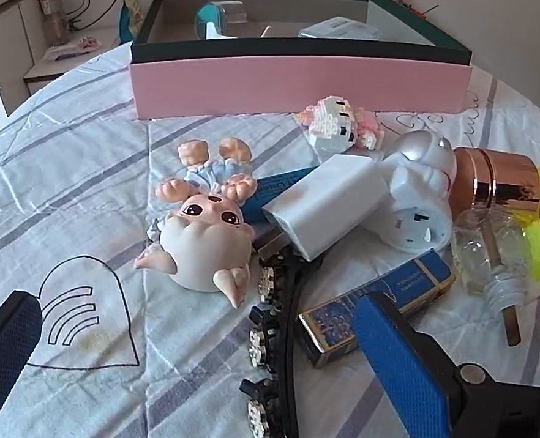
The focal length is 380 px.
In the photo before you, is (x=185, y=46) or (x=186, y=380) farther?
(x=185, y=46)

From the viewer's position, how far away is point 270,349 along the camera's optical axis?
0.453 feet

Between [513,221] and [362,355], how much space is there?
0.127 m

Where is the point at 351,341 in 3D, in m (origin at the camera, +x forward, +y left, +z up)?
(0.139, -0.033, -0.047)

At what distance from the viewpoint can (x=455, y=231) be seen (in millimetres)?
185

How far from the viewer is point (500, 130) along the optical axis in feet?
0.946

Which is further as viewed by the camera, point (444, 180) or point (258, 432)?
point (444, 180)

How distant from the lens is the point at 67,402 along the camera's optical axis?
117mm

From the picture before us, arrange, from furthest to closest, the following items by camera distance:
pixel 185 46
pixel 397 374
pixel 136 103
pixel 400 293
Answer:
pixel 136 103 → pixel 185 46 → pixel 400 293 → pixel 397 374

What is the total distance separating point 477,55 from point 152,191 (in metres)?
1.931

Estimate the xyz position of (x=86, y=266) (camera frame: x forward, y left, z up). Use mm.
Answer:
(163, 86, -24)

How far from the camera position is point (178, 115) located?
270mm

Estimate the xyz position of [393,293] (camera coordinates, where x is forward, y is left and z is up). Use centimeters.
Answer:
(15.5, -5.4, -3.2)

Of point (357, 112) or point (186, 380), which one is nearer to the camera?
point (186, 380)

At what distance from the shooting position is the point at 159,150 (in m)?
0.234

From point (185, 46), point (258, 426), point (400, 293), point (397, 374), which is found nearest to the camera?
point (397, 374)

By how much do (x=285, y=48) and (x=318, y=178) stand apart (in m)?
0.126

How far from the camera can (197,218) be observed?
155 millimetres

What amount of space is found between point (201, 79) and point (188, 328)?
0.180m

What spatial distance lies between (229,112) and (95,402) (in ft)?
0.723

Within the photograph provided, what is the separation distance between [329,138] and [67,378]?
198 millimetres

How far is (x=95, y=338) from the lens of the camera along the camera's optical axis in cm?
13.8

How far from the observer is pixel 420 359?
0.265 ft
